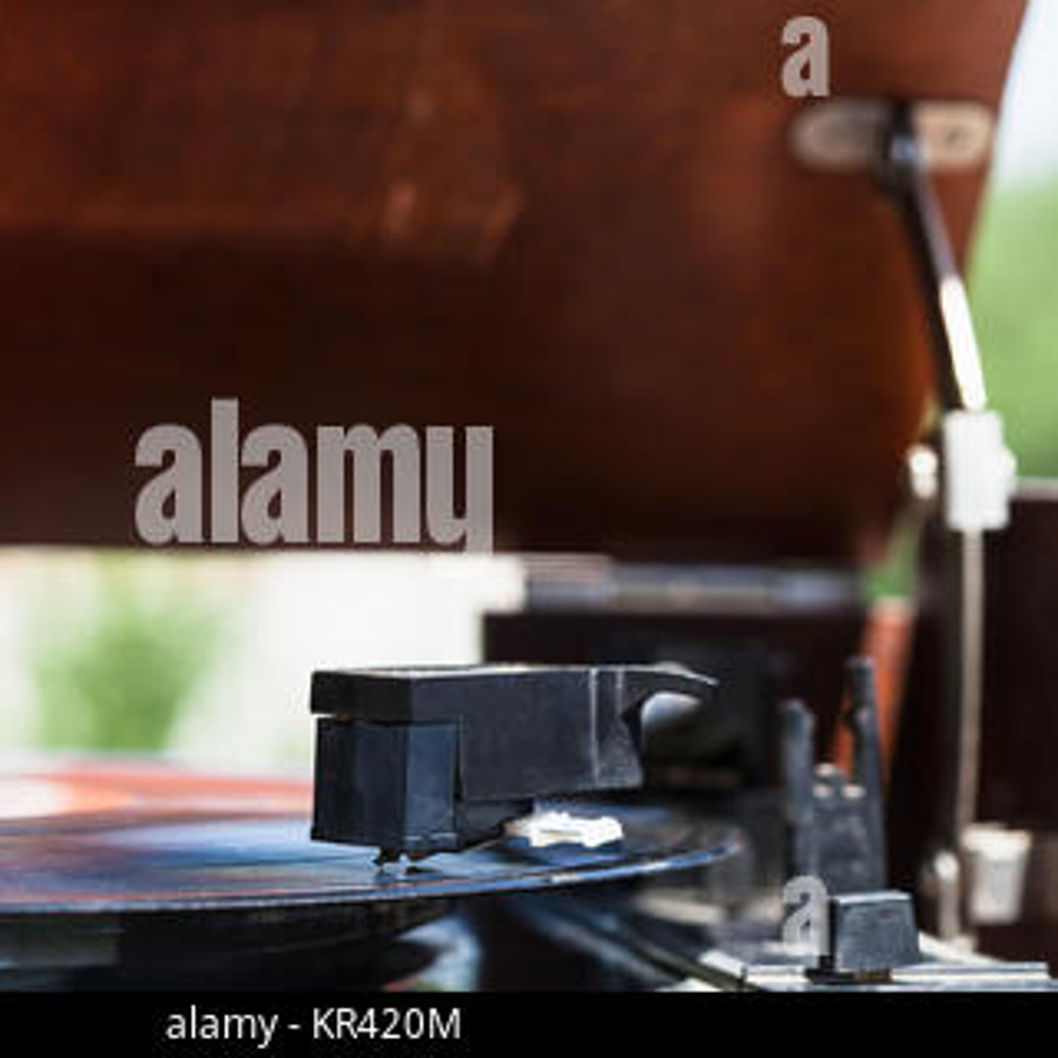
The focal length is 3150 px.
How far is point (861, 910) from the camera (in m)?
0.496
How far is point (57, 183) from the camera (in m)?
0.561
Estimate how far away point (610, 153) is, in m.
0.563
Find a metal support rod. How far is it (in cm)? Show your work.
Position in the image: (957, 543)
Edges: (904, 107), (963, 927)
Apparent size = sqrt((963 - 904)^2 + (927 - 107)^2) = 822 px
True size: about 14.5 cm
Depth = focal length * true size / apparent size = 3150 * 14.5 / 822 = 55.6 cm
